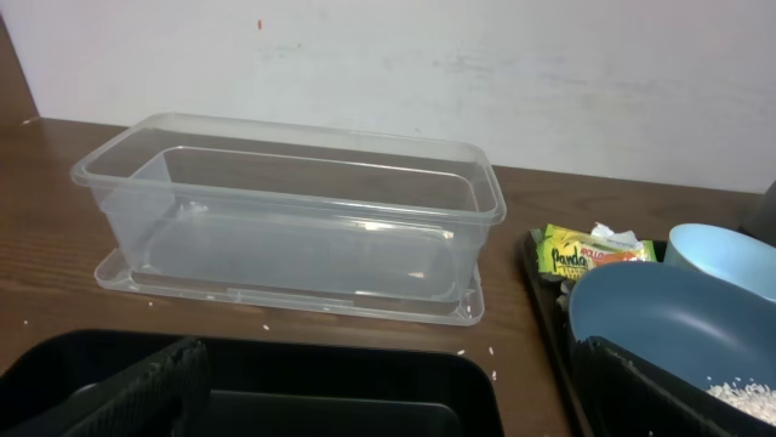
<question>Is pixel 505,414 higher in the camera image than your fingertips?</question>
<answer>No.</answer>
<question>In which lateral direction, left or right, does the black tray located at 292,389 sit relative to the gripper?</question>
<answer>Pretty sure it's left.</answer>
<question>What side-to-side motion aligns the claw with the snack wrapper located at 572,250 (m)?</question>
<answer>About 0.163 metres to the right.</answer>
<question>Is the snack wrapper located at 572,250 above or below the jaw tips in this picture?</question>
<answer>The snack wrapper located at 572,250 appears above the jaw tips in the picture.</answer>
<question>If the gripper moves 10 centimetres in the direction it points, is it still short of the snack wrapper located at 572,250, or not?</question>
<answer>Yes</answer>
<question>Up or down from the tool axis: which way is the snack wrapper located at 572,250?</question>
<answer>It's down.</answer>
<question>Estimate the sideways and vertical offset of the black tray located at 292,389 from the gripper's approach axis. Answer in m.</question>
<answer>You'd move 0.063 metres to the left and 0.140 metres down.</answer>
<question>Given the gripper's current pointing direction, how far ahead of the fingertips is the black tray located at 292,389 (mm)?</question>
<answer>110 millimetres forward.</answer>
